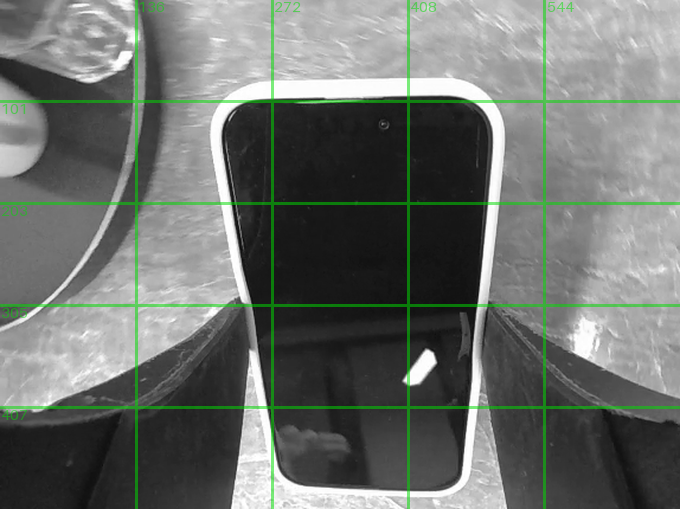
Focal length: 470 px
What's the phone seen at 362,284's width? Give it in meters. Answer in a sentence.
That'd be about 0.074 metres.

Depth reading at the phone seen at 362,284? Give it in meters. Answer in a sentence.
I'd say 0.136 metres.

